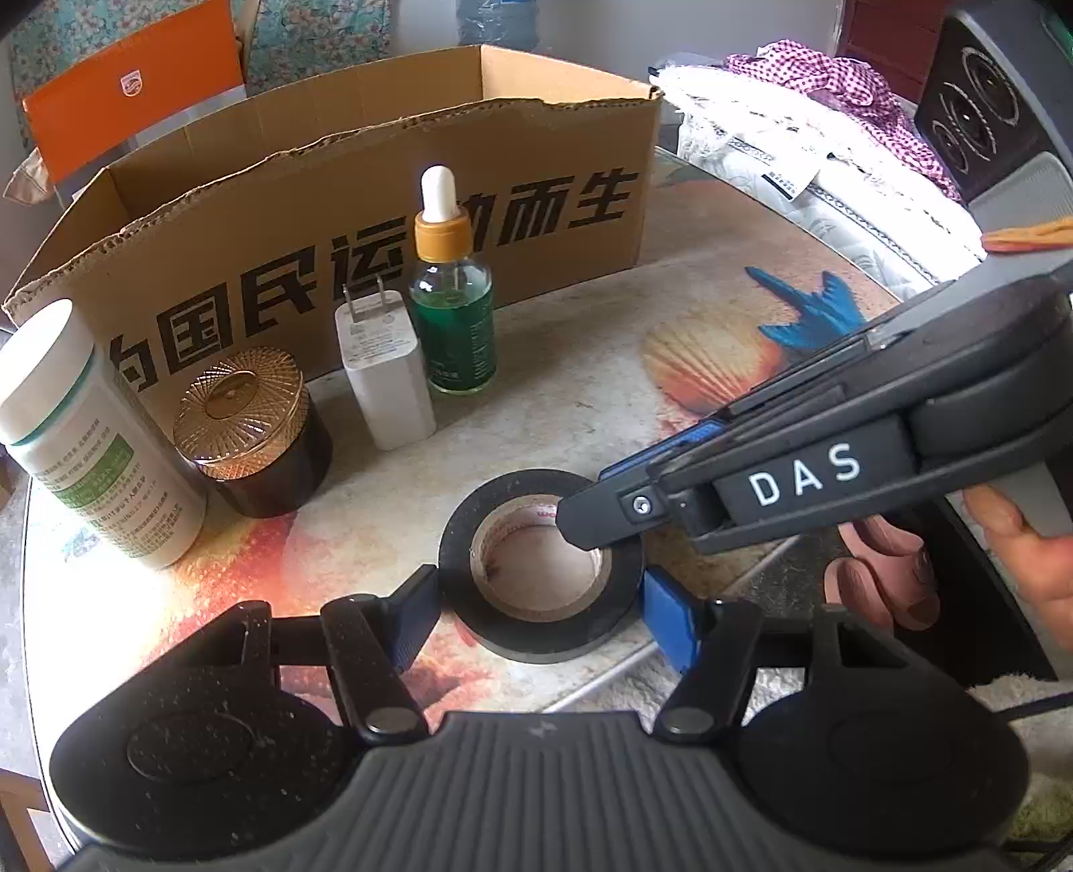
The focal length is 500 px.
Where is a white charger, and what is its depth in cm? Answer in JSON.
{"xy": [377, 340], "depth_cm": 17.4}
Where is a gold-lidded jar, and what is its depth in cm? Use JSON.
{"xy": [247, 422], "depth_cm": 15.9}
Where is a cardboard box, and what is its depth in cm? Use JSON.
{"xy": [218, 240], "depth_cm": 14.8}
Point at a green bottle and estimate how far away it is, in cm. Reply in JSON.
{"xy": [453, 286], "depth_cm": 18.0}
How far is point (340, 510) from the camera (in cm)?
18.8
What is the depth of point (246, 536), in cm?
17.9
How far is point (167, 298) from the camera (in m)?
0.151
